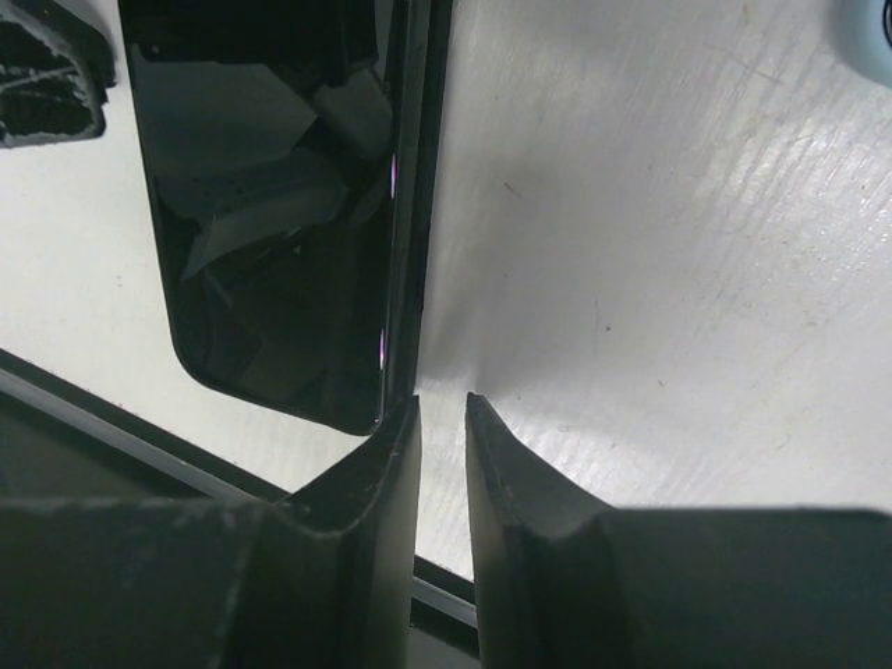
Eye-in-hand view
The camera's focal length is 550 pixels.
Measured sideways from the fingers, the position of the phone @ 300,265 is 3.7 cm to the left.
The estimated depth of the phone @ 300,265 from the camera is 14.1 cm.
